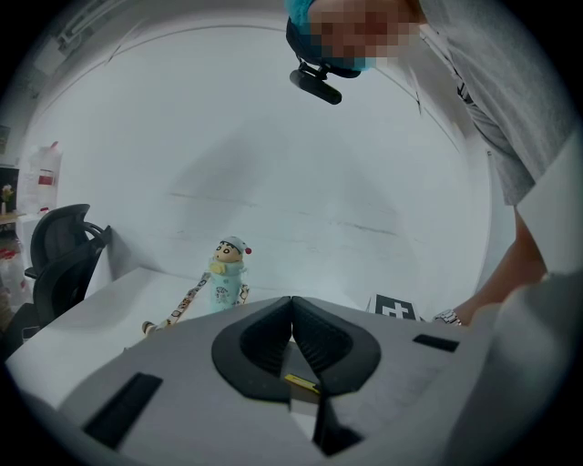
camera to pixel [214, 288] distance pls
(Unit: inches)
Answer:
11.2 inches
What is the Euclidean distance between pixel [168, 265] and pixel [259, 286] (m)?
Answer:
0.374 metres
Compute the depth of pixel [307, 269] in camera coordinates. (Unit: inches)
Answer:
21.2 inches
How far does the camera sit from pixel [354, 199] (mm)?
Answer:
545 millimetres
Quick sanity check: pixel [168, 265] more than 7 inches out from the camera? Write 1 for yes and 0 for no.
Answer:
1
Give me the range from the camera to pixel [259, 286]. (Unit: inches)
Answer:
20.0 inches
